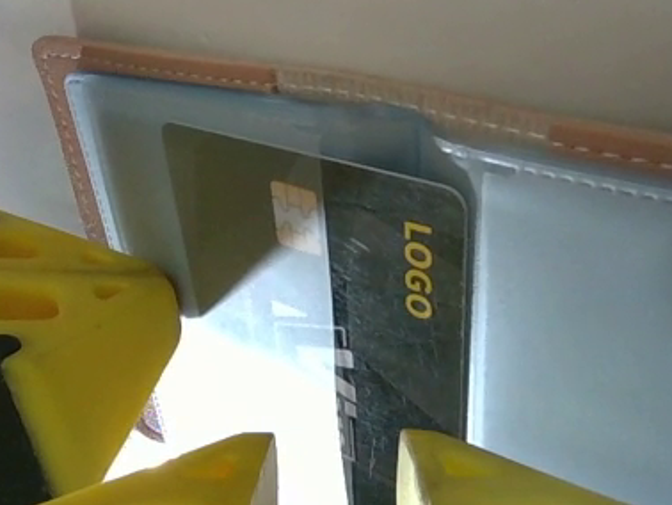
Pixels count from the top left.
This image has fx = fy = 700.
depth at the card at (386, 288) ... 110 mm
camera range gap the spot at pixel (272, 317) over the spot at pixel (422, 70) ... 40 mm
the spot at pixel (594, 150) distance from viewpoint ... 82 mm
the spot at pixel (555, 141) depth (from camera) ... 85 mm
viewer distance to the spot at pixel (512, 265) ... 94 mm
the spot at pixel (550, 324) z-depth ... 95 mm
